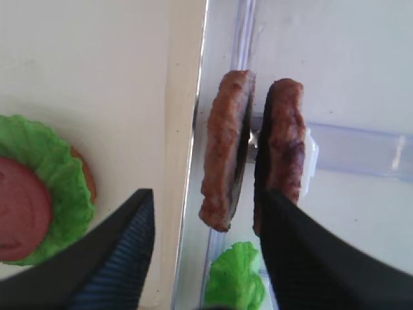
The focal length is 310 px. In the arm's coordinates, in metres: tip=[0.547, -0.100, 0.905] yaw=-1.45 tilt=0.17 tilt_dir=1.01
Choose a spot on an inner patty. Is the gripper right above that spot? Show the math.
Inner patty: at (226, 151)
Where the gripper would land: (214, 182)
Error right in the picture ≈ 0.005 m
Error up in the picture ≈ 0.017 m
Picture right, in the arm's axes = (cos(yaw), sin(yaw)) = (cos(-1.45), sin(-1.45)) = (0.121, -0.993)
Picture up, in the arm's axes = (-sin(yaw), cos(yaw)) = (0.993, 0.121)
Move = error right · picture right + error up · picture up = 0.005 · (0.121, -0.993) + 0.017 · (0.993, 0.121) = (0.017, -0.003) m
Target = tip + move = (0.547, -0.100) + (0.017, -0.003) = (0.564, -0.103) m
Distance to move = √(0.017² + (-0.003)²) = 0.017 m
Lined up (within 0.02 m)? 0.017 < 0.02, so yes
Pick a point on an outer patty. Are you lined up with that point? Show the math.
Outer patty: at (283, 148)
Where the gripper would land: (214, 182)
Error right in the picture ≈ 0.031 m
Error up in the picture ≈ 0.019 m
Picture right, in the arm's axes = (cos(yaw), sin(yaw)) = (cos(-1.45), sin(-1.45)) = (0.121, -0.993)
Picture up, in the arm's axes = (-sin(yaw), cos(yaw)) = (0.993, 0.121)
Move = error right · picture right + error up · picture up = 0.031 · (0.121, -0.993) + 0.019 · (0.993, 0.121) = (0.023, -0.028) m
Target = tip + move = (0.547, -0.100) + (0.023, -0.028) = (0.570, -0.128) m
Distance to move = √(0.023² + (-0.028)²) = 0.036 m
Lined up (within 0.02 m)? 0.036 ≥ 0.02, so no
